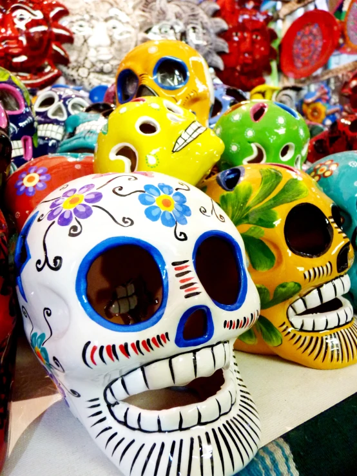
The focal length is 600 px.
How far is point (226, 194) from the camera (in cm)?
41.8
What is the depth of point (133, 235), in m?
0.327
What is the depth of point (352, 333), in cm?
43.5
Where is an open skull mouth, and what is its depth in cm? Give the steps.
Location: (323, 307)
Edge pixels: (291, 324), (350, 286)
Size in pixels = sqrt((350 - 291)**2 + (324 - 286)**2) = 70 px
Real size ~ 5.0 cm
Distance from the camera = focal length * real size / size in pixels = 600 * 5.0 / 70 = 42.9 cm
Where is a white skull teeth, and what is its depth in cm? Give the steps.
Location: (174, 378)
Edge pixels: (109, 409), (232, 374)
Size in pixels = sqrt((232 - 109)**2 + (409 - 374)**2) = 128 px
Real size ~ 7.1 cm
Distance from the camera = focal length * real size / size in pixels = 600 * 7.1 / 128 = 33.3 cm
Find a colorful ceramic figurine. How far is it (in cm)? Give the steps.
Location: (291, 263)
Edge pixels: (254, 164), (326, 367)
Size in pixels = sqrt((326 - 254)**2 + (367 - 164)**2) = 215 px
Real size ~ 15.1 cm
Distance from the camera = focal length * real size / size in pixels = 600 * 15.1 / 215 = 42.1 cm
